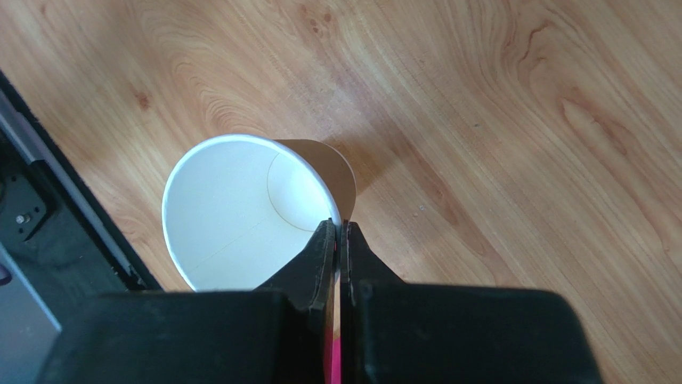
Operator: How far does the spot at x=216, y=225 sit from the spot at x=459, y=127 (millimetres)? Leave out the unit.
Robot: 160
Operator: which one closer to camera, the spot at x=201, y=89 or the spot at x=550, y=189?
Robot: spot at x=550, y=189
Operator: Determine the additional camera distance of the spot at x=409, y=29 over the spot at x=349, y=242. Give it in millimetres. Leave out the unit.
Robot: 105
